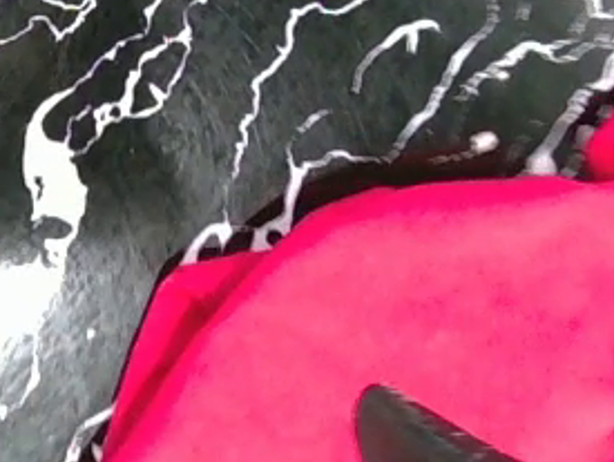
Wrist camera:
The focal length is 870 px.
A straight line from the surface at [298, 329] to the surface at [277, 222] would be 32 mm long.
The depth of the surface at [277, 222] is 245 mm.
In this image, the depth of the surface at [331, 217] is roughly 232 mm.
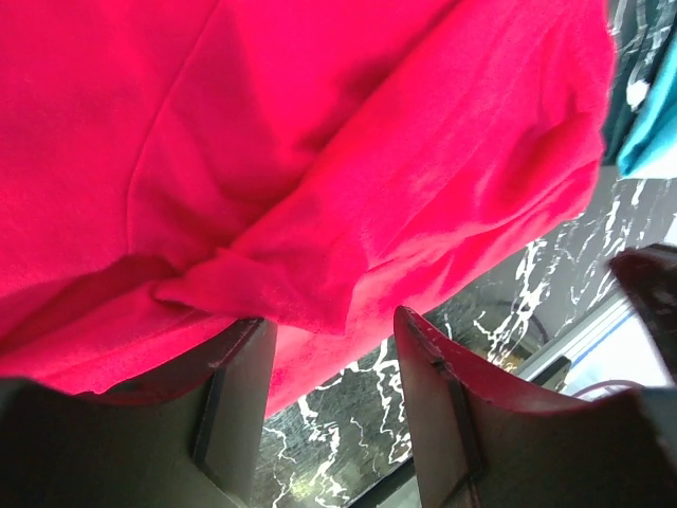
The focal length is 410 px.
A straight line from the surface at [422, 129] to the surface at [444, 448] would be 98 mm long.
The depth of the surface at [474, 143] is 153 mm.
In this image, the depth of the surface at [444, 448] is roughly 80 mm.
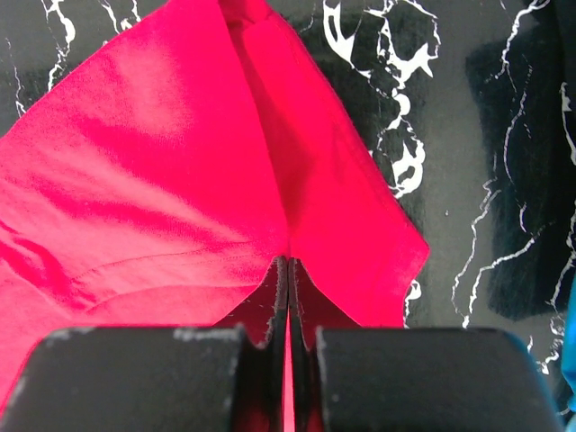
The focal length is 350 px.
A straight line from the surface at [121, 204] to the surface at [259, 132] would be 85 mm long.
The depth of the surface at [259, 132] is 170 mm.
In this image, the depth of the surface at [502, 122] is roughly 173 mm.
